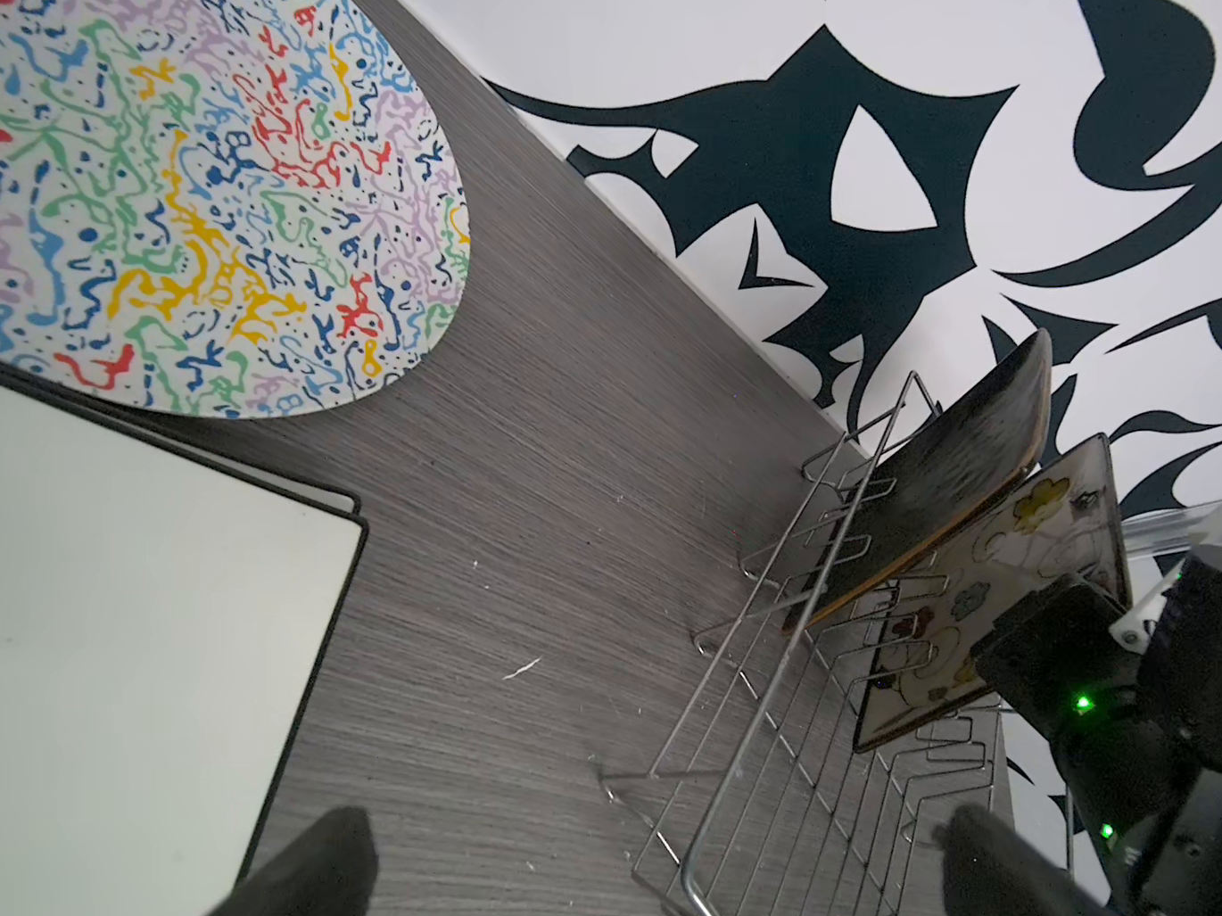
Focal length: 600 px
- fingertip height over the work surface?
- The drop is 200 mm.
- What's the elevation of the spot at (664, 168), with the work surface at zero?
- It's 31 mm up.
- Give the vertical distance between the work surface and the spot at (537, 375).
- It's 0 mm up.
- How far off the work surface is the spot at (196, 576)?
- It's 34 mm up.
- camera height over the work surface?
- The camera is at 278 mm.
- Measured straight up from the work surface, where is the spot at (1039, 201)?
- It's 229 mm up.
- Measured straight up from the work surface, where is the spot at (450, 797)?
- It's 0 mm up.
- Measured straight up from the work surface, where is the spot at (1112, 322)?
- It's 239 mm up.
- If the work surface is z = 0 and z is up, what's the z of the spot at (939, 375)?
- Its height is 97 mm.
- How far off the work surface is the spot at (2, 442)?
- It's 32 mm up.
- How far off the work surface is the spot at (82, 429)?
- It's 29 mm up.
